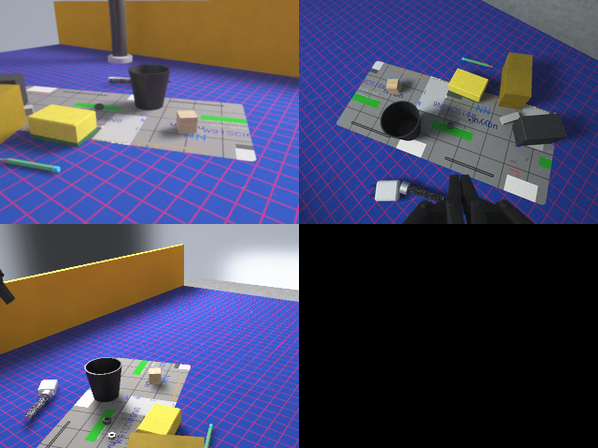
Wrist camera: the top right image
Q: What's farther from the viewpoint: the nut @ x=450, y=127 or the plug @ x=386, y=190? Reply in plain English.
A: For the nut @ x=450, y=127 versus the plug @ x=386, y=190, the deeper object is the nut.
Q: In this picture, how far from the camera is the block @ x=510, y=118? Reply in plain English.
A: Judging by eye, the block @ x=510, y=118 is 418 mm from the camera.
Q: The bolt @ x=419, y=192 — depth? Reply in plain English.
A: The bolt @ x=419, y=192 sits 361 mm from the camera.
